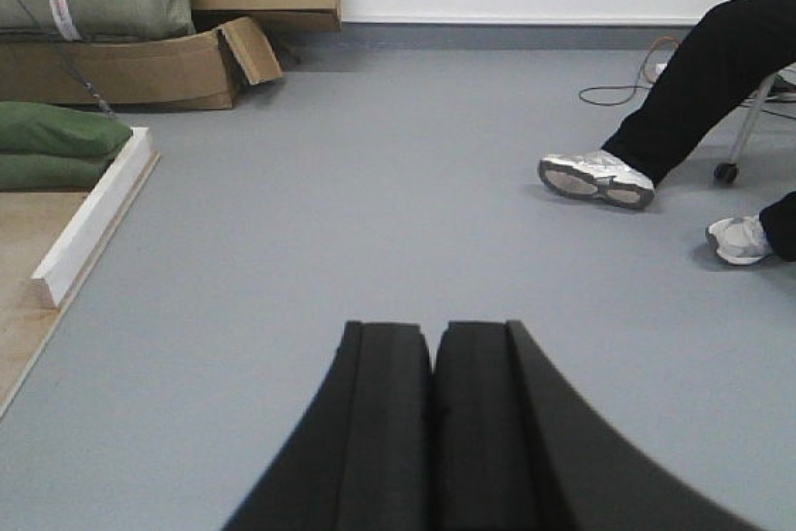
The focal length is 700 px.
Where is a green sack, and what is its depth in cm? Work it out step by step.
Position in the image: (13, 128)
Endpoints: (54, 155), (56, 107)
Apparent size = sqrt((56 - 54)^2 + (155 - 107)^2) = 48 px
Actual size ≈ 12.7 cm
Distance from the camera = focal length * actual size / apparent size = 700 * 12.7 / 48 = 185.2 cm
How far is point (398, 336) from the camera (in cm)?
12.3
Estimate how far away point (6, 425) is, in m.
1.205
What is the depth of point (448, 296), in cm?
151.3
